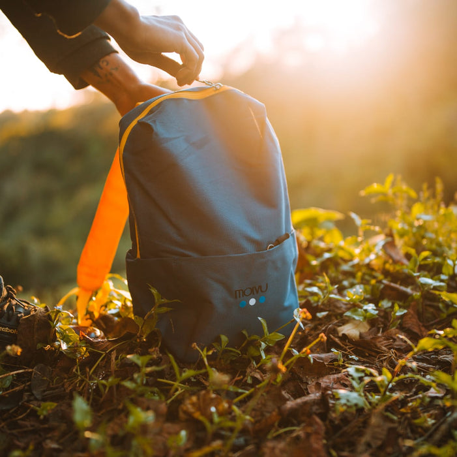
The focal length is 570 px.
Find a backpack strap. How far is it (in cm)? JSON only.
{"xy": [102, 237], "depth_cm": 78.4}
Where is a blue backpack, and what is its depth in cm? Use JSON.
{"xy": [207, 217], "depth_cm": 69.3}
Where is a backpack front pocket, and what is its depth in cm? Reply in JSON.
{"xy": [216, 294], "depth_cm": 69.1}
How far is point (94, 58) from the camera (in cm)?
80.3
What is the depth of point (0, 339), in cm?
70.2
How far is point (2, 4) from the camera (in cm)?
73.6
